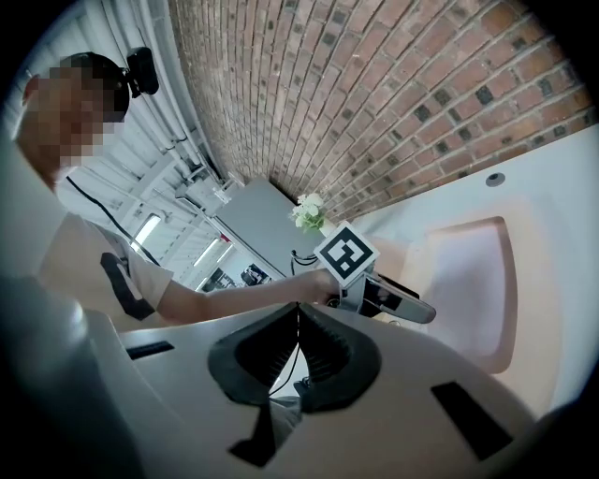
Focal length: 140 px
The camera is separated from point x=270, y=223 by 42.2in.
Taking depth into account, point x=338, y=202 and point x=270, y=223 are 20.5in apart.
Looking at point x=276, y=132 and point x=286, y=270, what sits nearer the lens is point x=276, y=132.
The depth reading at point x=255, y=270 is 158.5in.
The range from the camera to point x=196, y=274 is 141.5in.
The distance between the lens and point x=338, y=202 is 34.0in.
